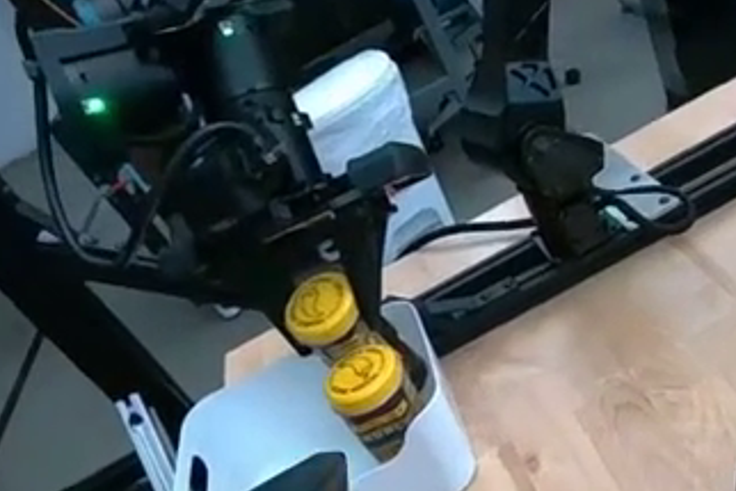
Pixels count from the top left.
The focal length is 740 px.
[request] The yellow-lidded spice jar at (369, 387): how wide?
(a) 2.3 inches (b) 4.9 inches
[reply] a
